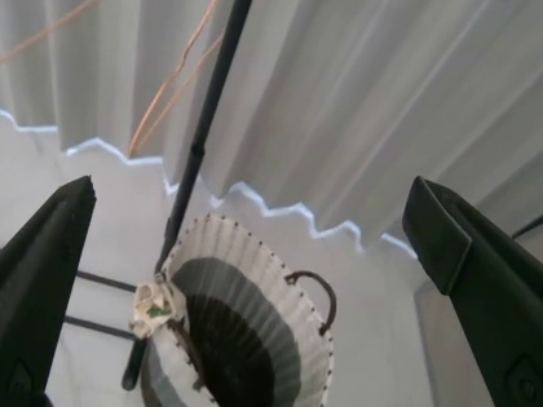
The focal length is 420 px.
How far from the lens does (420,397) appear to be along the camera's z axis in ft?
4.642

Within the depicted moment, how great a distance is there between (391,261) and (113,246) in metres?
1.044

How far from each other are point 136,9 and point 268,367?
101.9cm

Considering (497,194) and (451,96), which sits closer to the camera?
(451,96)

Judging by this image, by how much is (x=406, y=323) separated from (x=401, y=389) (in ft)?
0.783

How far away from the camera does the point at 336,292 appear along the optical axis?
5.007ft

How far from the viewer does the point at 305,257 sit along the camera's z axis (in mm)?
1562

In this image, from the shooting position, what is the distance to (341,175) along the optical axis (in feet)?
4.772

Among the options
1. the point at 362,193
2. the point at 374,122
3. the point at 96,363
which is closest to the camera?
the point at 96,363

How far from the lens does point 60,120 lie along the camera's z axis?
1.355 m

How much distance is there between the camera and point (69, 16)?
3.539 feet

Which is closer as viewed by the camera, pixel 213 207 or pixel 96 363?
pixel 96 363

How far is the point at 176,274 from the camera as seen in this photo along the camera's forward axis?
1.014 metres

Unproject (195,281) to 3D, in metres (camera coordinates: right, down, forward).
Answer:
(-0.207, 0.209, 1.119)

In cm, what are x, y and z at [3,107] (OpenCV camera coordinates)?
(-98.7, -35.4, 142.1)

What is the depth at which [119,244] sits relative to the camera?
1328mm

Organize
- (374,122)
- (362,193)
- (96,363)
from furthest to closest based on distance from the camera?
1. (362,193)
2. (374,122)
3. (96,363)

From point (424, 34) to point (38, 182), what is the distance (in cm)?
125.3

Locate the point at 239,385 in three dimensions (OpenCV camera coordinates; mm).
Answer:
(-89, 499, 1142)

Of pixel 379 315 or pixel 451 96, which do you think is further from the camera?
pixel 379 315

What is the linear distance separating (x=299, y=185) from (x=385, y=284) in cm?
49.8

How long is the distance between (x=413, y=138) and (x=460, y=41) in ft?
1.029

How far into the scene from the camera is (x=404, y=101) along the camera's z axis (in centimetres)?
121.0
